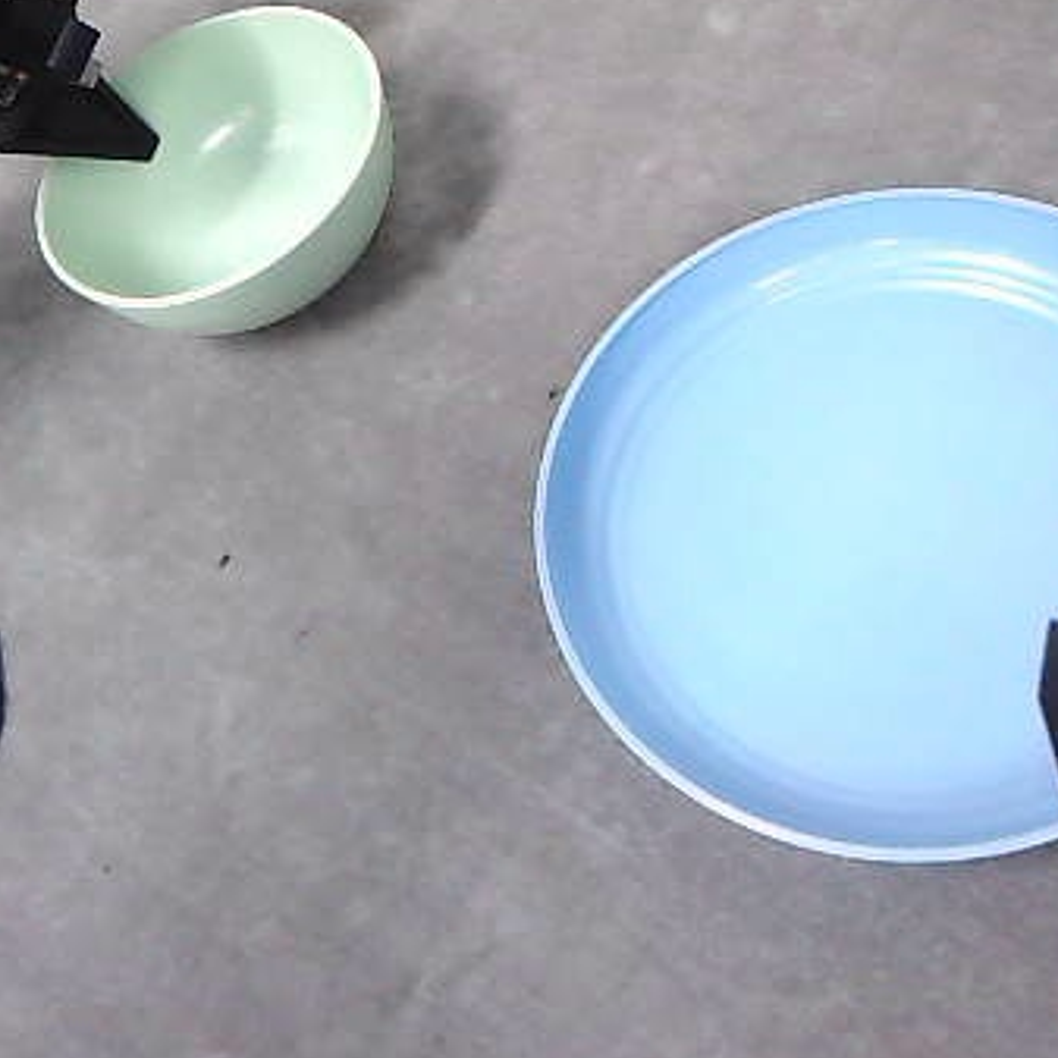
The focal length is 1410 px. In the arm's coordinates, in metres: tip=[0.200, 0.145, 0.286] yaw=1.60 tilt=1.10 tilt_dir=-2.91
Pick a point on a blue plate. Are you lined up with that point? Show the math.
Blue plate: pixel (921, 516)
Spot straight below the gripper: below the picture
Offset right in the picture ≈ 0.026 m
Offset up in the picture ≈ 0.159 m
Picture right, in the arm's axes = (cos(yaw), sin(yaw)) = (cos(1.60), sin(1.60)) = (-0.029, 1.000)
Picture up, in the arm's axes = (-sin(yaw), cos(yaw)) = (-1.000, -0.029)
Move = offset right · picture right + offset up · picture up = 0.026 · (-0.029, 1.000) + 0.159 · (-1.000, -0.029) = (-0.160, 0.021) m
Goal = tip + move = (0.200, 0.145) + (-0.160, 0.021) = (0.040, 0.166) m
Distance to move = √((-0.160)² + 0.021²) = 0.161 m
Lined up (within 0.02 m)? 0.161 ≥ 0.02, so no
